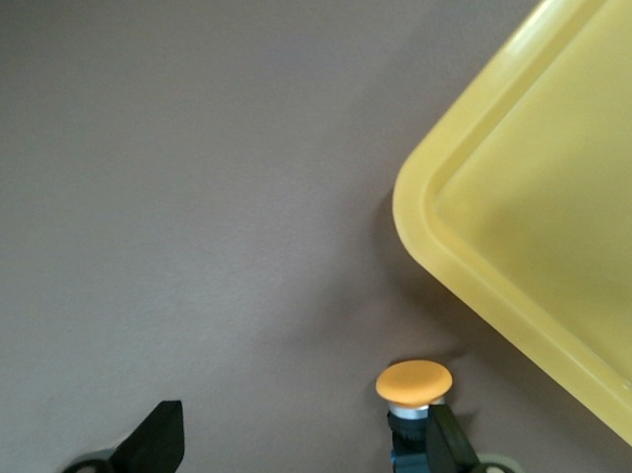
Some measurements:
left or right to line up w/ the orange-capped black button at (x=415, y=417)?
right

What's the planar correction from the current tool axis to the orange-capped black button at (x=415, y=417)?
5.1 cm to the right / 2.6 cm down

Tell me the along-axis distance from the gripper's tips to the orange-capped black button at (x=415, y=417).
4.7 cm

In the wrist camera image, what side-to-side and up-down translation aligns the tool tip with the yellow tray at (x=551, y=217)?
12.4 cm to the right / 7.6 cm up

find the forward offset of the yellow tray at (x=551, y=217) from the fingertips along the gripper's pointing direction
6.4 cm

